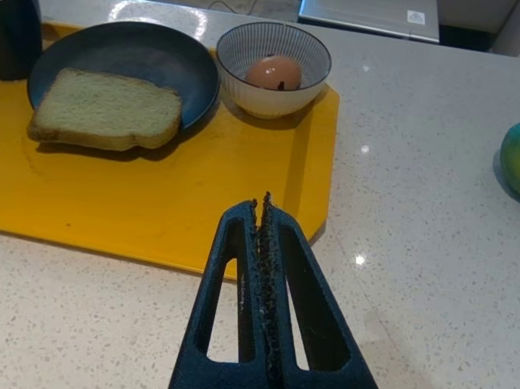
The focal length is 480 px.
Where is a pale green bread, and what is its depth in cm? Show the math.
Location: (105, 111)
Endpoints: (41, 103), (180, 119)
Apparent size = √((180 - 41)² + (119 - 103)²) = 140 px
Actual size ≈ 13.6 cm
Distance = focal length · actual size / apparent size = 480 · 13.6 / 140 = 46.6 cm
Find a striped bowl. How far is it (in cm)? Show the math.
Location: (256, 40)
Endpoints: (222, 78), (330, 56)
Apparent size = √((330 - 222)² + (78 - 56)²) = 110 px
Actual size ≈ 11.2 cm
Distance = focal length · actual size / apparent size = 480 · 11.2 / 110 = 48.9 cm
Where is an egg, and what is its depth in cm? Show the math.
Location: (276, 71)
Endpoints: (247, 72), (300, 72)
Apparent size = 300 - 247 = 53 px
Actual size ≈ 5.5 cm
Distance = focal length · actual size / apparent size = 480 · 5.5 / 53 = 49.8 cm
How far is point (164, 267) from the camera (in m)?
0.403
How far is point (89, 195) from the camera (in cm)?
44.4
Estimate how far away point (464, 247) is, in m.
0.429
